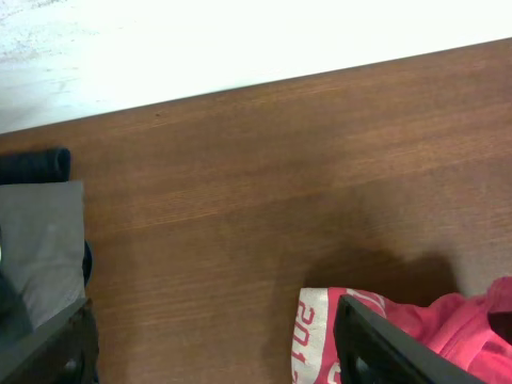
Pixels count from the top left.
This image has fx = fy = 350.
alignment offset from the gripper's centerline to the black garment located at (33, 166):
left: 207 millimeters, down: 72 millimeters
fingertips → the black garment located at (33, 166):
362 millimeters
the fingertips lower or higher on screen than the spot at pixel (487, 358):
higher
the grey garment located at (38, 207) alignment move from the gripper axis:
left: 165 millimeters, down: 79 millimeters
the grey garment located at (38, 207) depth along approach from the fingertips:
207 millimeters
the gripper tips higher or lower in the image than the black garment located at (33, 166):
lower
